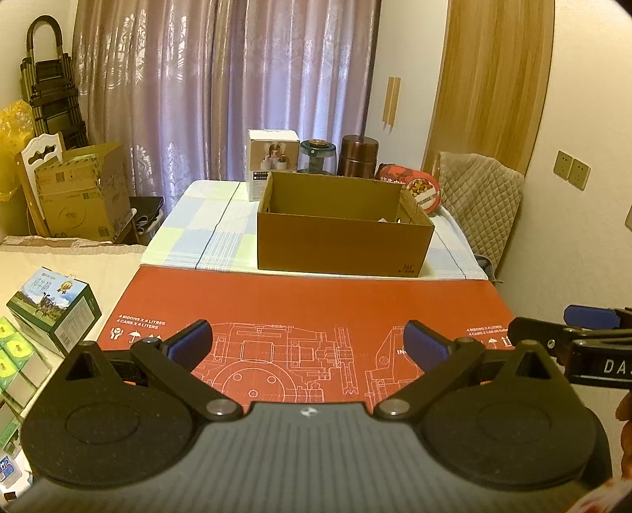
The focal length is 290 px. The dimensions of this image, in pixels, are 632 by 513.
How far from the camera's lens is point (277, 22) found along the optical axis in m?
1.236

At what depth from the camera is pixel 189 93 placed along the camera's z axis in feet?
4.617

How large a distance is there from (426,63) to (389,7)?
2.028 ft

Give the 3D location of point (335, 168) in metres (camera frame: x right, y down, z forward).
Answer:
(0.078, -0.240, 0.829)

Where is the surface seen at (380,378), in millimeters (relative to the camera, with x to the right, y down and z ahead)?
(105, 185, 392)

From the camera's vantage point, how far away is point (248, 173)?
78.7cm

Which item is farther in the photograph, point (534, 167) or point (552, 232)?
point (534, 167)

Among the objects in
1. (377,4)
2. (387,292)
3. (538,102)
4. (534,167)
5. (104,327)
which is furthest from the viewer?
(377,4)

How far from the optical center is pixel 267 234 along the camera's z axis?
0.528 metres

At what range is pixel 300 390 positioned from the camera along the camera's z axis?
0.369 metres

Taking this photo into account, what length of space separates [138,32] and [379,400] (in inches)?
77.19

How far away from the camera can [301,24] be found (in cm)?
124.1

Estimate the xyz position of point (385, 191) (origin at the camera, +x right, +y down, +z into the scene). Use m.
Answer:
(0.191, -0.149, 0.704)

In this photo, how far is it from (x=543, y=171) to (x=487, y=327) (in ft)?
2.623

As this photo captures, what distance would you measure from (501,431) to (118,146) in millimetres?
1446

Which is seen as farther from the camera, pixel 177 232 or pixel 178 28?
pixel 178 28

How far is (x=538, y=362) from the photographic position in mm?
66

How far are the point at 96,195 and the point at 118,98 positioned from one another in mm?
825

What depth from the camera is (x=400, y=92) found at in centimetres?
105.1

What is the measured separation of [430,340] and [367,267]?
0.477 meters

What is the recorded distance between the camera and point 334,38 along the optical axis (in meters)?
1.278

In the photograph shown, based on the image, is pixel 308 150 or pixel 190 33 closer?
pixel 308 150

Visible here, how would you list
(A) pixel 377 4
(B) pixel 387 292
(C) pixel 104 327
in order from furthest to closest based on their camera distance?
(A) pixel 377 4 → (B) pixel 387 292 → (C) pixel 104 327
